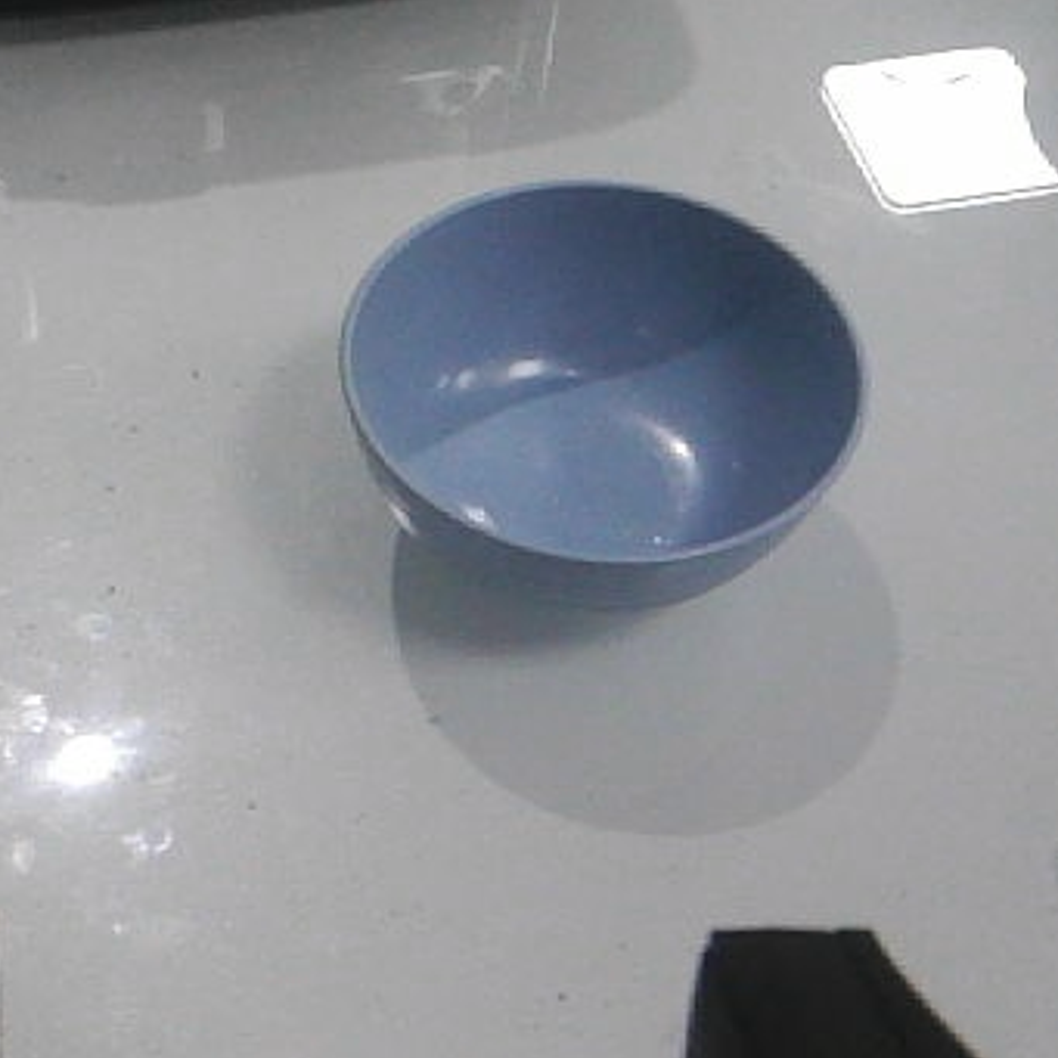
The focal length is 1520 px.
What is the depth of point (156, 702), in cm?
40.1
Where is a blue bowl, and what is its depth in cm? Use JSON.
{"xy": [603, 386], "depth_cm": 45.4}
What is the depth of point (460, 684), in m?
0.404
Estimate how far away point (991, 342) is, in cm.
47.3
